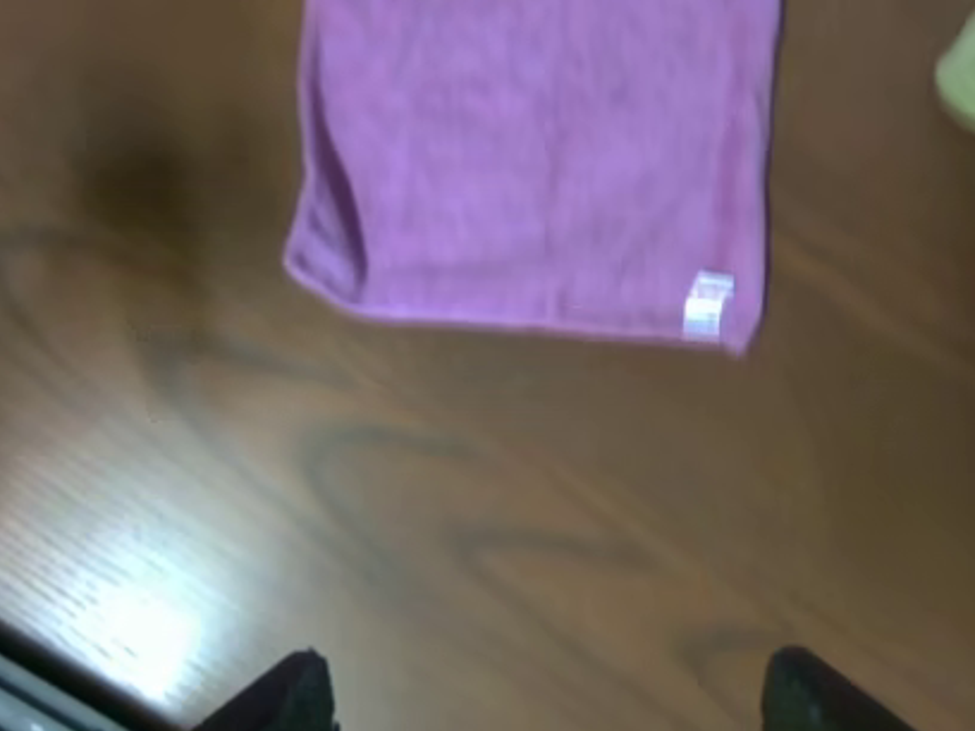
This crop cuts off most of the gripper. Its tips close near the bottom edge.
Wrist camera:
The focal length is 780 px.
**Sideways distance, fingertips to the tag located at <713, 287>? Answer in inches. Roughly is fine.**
4in to the right

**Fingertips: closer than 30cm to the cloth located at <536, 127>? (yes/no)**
No

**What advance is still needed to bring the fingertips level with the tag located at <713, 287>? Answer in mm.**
365mm

